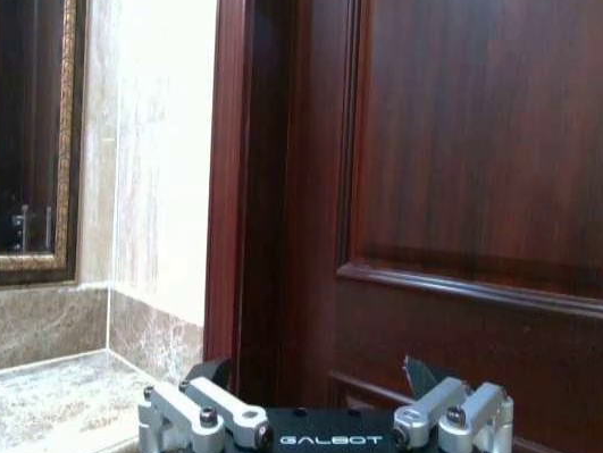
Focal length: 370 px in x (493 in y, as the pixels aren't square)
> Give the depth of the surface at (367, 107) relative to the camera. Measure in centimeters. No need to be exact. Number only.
59
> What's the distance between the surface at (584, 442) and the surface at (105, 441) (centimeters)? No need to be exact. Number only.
63
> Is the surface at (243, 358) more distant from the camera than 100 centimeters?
No.
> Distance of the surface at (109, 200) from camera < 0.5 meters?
No.
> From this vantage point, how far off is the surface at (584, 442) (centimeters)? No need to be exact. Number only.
40
